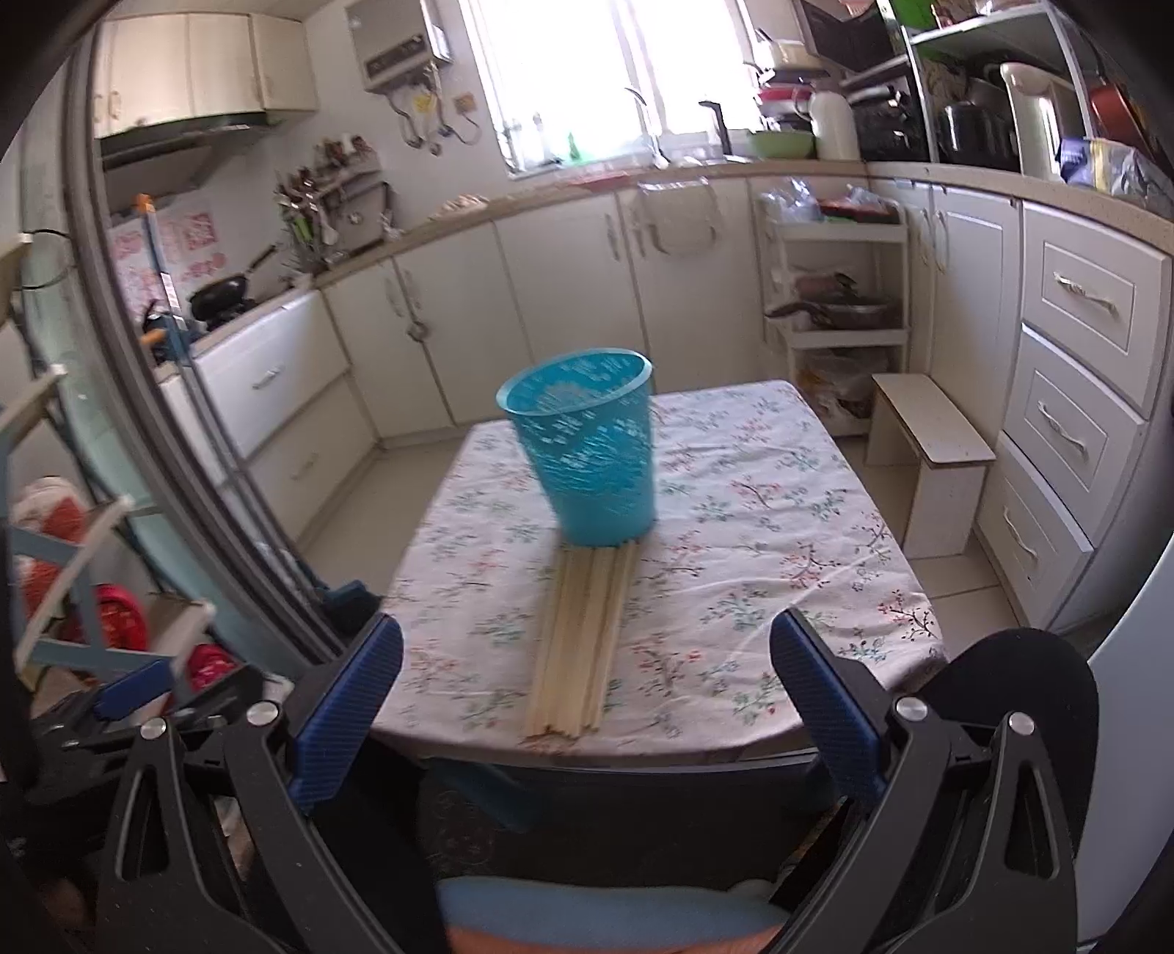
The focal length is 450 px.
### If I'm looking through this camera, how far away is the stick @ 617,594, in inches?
Around 15.0 in

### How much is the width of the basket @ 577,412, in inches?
Around 4.2 in

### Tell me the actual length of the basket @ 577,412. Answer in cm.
Around 19.1 cm

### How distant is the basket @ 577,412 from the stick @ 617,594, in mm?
Around 159 mm

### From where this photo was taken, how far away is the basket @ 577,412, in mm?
Around 338 mm

